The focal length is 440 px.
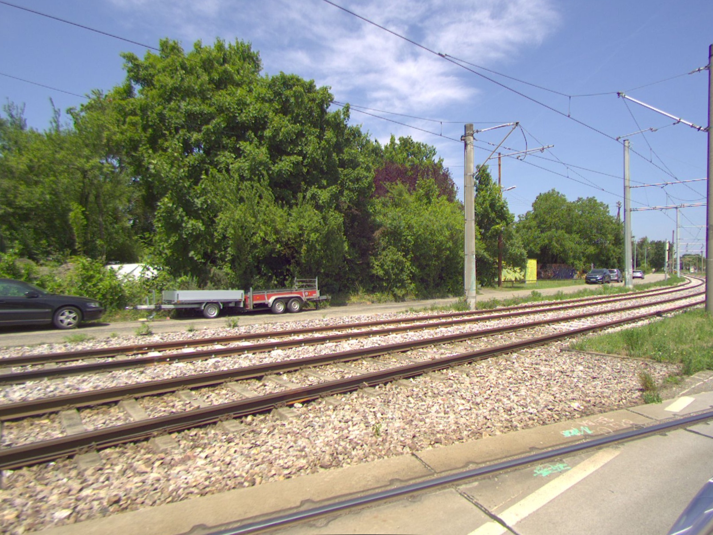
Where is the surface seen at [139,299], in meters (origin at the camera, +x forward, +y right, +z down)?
(16.15, -7.80, 1.12)

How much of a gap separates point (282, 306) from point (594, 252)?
200ft

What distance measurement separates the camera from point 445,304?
20.7 metres

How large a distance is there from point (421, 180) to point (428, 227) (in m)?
5.38

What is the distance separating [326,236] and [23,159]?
38.4 feet

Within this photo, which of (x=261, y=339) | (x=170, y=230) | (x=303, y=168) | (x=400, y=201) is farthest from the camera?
(x=400, y=201)

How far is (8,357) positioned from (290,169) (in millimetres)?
12859

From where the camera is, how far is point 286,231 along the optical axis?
17615mm

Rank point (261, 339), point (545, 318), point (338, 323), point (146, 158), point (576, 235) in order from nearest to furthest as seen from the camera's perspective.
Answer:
point (261, 339), point (338, 323), point (545, 318), point (146, 158), point (576, 235)

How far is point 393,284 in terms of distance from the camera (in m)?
23.8

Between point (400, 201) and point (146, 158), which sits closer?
point (146, 158)

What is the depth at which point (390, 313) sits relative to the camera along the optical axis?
15273mm

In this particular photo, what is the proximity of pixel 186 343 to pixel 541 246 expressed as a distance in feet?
209

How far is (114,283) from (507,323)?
14897 millimetres

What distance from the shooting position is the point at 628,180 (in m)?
32.6

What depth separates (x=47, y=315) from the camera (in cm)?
1219

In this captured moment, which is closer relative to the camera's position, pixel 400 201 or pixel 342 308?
pixel 342 308

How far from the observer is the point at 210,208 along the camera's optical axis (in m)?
18.3

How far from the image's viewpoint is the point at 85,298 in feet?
42.7

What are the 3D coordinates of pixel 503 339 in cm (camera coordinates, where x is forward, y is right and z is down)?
(1014, 340, 159)

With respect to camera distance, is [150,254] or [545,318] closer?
[545,318]

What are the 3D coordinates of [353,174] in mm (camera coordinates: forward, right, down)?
(20550, -139, -4138)

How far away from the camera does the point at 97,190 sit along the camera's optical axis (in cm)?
2124
